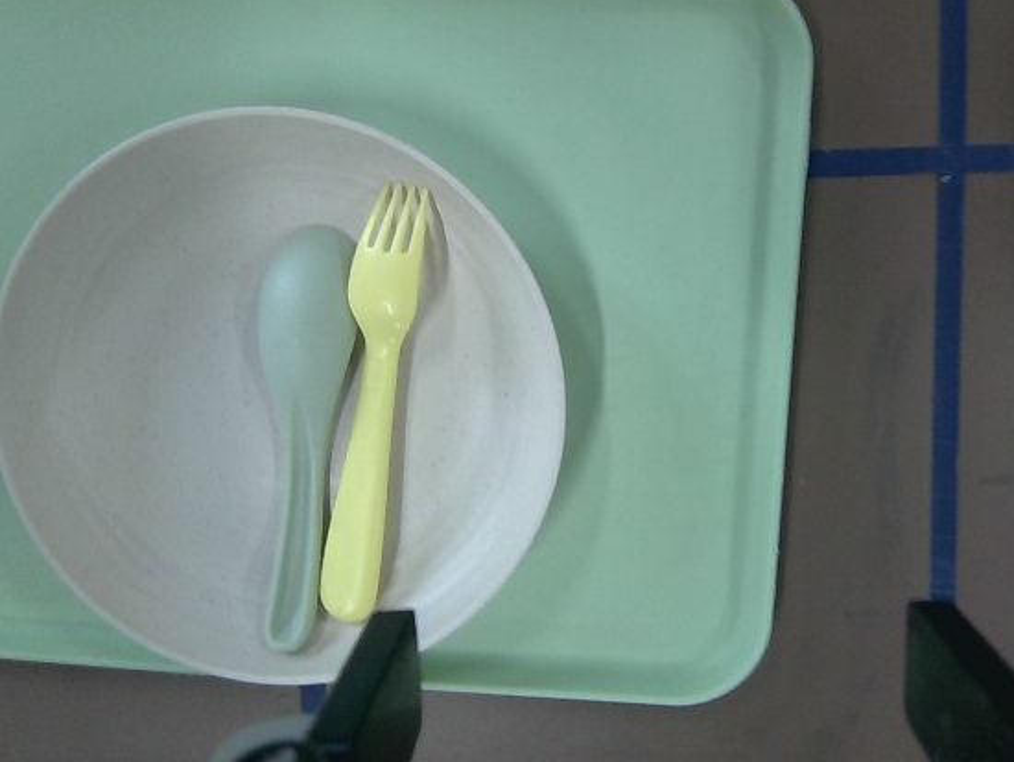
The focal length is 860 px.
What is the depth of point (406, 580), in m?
0.323
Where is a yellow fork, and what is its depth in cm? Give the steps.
Position in the image: (388, 262)
Opposite edges: (341, 618), (397, 185)
Size in the image = √((397 − 341)² + (618 − 185)²) = 437 px
Real size ≈ 15.8 cm
Distance from the camera = focal length × real size / size in the image = 860 × 15.8 / 437 = 31.1 cm
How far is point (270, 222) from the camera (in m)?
0.310
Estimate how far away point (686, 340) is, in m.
0.317
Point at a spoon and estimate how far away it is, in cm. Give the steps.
Position in the image: (305, 318)
Opposite edges: (306, 227), (306, 639)
Size in the image = 639 − 227 = 412 px
Real size ≈ 15.0 cm
Distance from the camera = focal length × real size / size in the image = 860 × 15.0 / 412 = 31.3 cm
